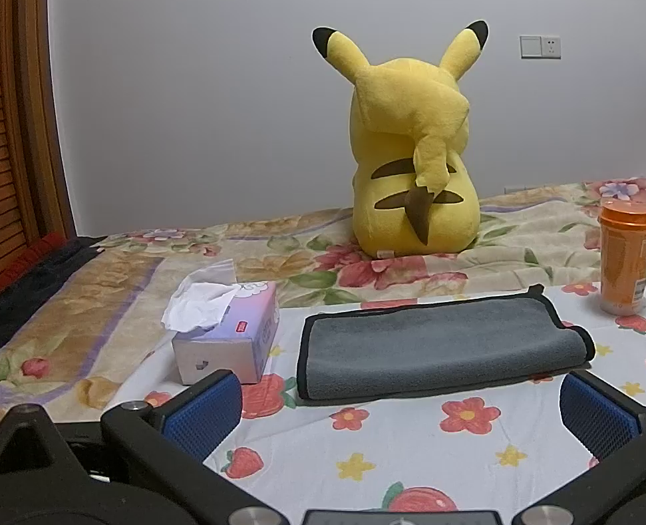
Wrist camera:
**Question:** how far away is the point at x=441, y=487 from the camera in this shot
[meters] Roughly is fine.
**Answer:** That's 0.34 meters.

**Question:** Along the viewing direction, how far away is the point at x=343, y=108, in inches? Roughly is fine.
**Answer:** It's about 70 inches away.

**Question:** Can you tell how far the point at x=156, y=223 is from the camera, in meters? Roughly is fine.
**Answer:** 1.95 meters, roughly.

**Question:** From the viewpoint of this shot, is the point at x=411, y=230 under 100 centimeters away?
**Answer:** Yes.

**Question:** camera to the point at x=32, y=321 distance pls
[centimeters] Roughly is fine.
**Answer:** About 67 centimeters.

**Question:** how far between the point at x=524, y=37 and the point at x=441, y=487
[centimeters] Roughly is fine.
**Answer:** My estimate is 180 centimeters.

